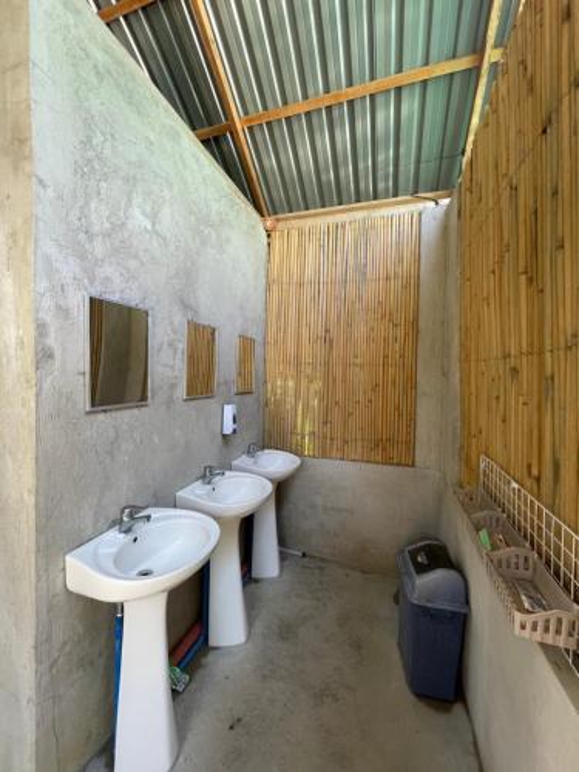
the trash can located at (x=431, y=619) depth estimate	1.55 m
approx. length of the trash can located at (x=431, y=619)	0.63 m
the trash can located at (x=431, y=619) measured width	0.26 m
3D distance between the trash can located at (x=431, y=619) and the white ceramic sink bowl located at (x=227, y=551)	0.88 m
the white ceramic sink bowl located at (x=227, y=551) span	0.77 m
